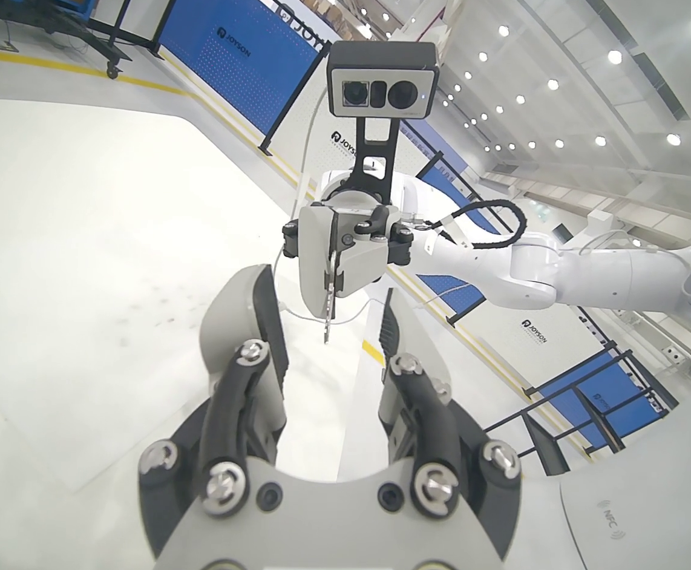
Work out how far pixel column 63, row 189 is from the camera's viewpoint. Answer in centimetres. -> 29.0
So how far is pixel column 641, row 211 from pixel column 620, row 425 in centimetres? -> 337.6
From the viewpoint of this shot, is pixel column 620, row 425 under 760 centimeters away? -> Yes.
